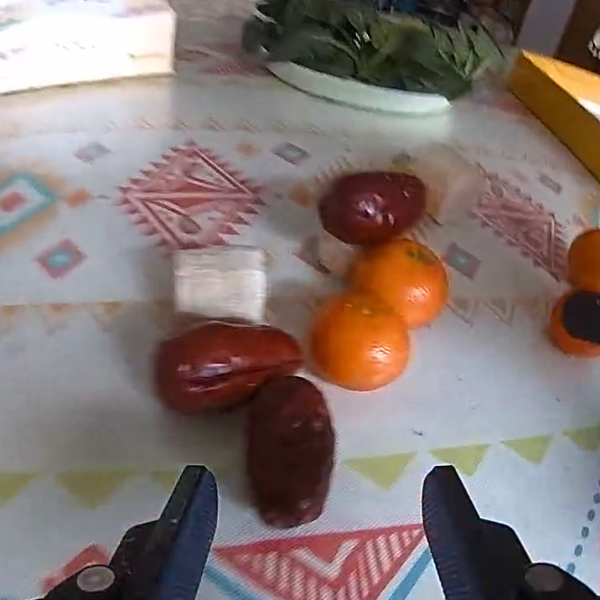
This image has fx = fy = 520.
If y increases upward from the bottom of the image, is the y of the wrinkled dark date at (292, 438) minus the y of the orange at (362, 340) negative or positive? Negative.
If the photo were a map with north at the top, would the orange at (362, 340) be north of the wrinkled dark date? Yes.
Measuring sideways from the tissue box at (59, 45), which edge of the frame, right or left, could a ruler reach only in the longest distance? Right.
